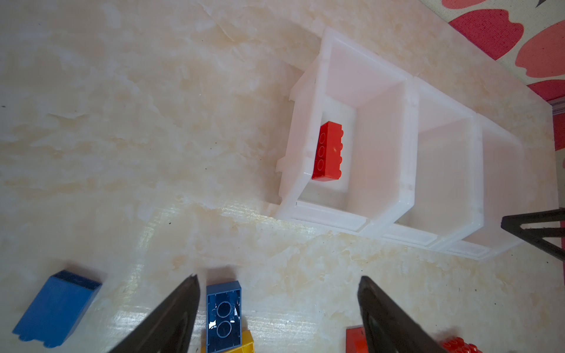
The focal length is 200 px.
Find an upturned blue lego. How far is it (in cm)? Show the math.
Position in the image: (224, 318)
Edge pixels: (207, 316), (240, 316)
Span in the image = 240 − 207 = 33 px
Physical span ≈ 3.1 cm
Depth = focal length × physical span / span in the image = 200 × 3.1 / 33 = 18.8 cm
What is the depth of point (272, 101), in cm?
25.1
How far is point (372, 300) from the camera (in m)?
0.081
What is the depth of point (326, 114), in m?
0.276
